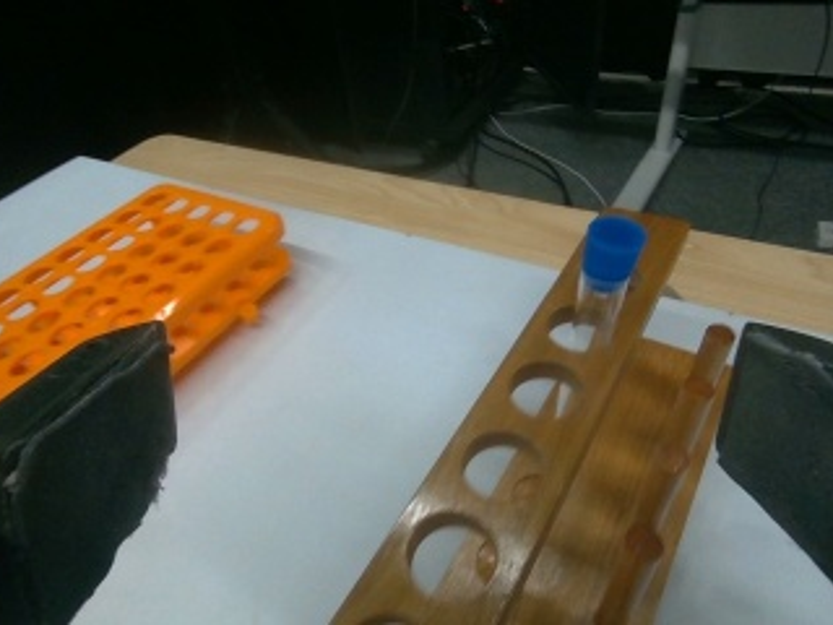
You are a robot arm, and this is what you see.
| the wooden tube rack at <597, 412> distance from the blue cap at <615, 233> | 2 inches |
